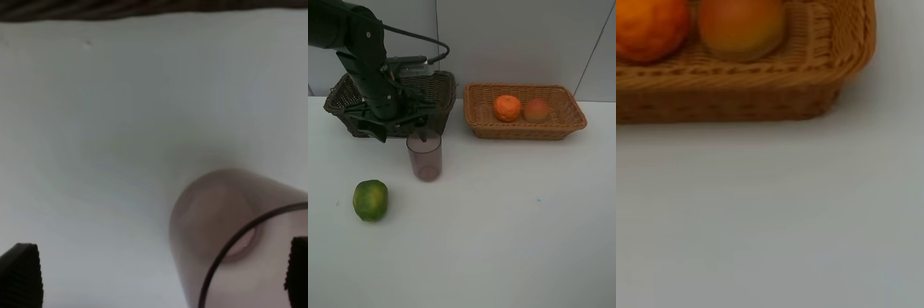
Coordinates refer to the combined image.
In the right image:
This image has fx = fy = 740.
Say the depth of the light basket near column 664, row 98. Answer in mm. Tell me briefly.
The z-distance from the camera to the light basket near column 664, row 98 is 534 millimetres.
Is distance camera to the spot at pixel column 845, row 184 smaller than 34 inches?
Yes.
